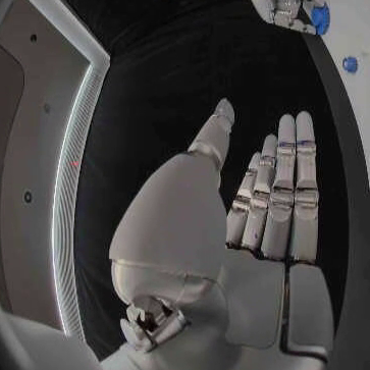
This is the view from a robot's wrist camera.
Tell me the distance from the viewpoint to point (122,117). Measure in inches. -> 35.7 in
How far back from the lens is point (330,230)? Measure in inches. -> 12.0 in
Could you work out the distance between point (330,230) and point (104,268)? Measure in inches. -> 46.3 in
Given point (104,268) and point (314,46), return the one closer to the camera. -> Point (314,46)
